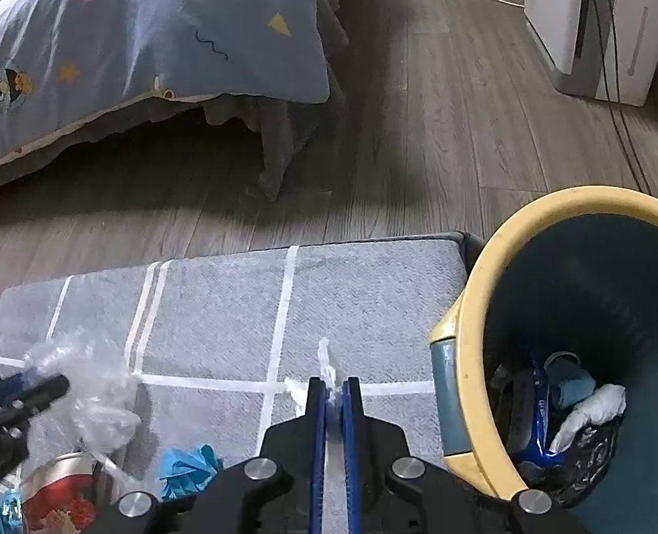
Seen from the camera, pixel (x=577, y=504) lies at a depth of 30.6 cm.
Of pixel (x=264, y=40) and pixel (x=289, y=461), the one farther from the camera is pixel (x=264, y=40).
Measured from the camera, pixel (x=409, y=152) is 67.0 cm away.
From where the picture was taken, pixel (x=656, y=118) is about 62.6 cm away.
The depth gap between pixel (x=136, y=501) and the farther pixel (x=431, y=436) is 14.6 cm.
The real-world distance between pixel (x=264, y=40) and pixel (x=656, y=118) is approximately 83.3 cm.
